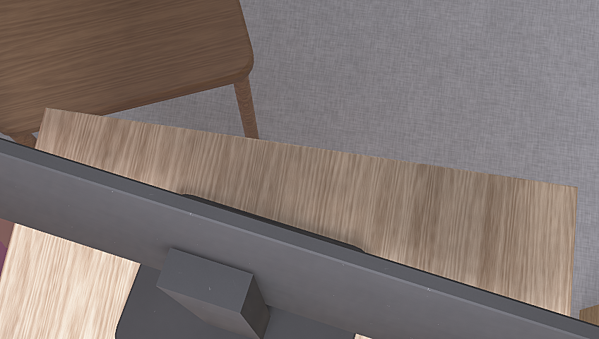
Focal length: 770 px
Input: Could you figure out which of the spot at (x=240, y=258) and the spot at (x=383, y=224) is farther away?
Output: Looks like the spot at (x=383, y=224).
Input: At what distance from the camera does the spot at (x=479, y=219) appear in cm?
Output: It's about 76.9cm away.
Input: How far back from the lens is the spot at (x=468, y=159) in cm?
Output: The camera is 168.0cm from the spot at (x=468, y=159).
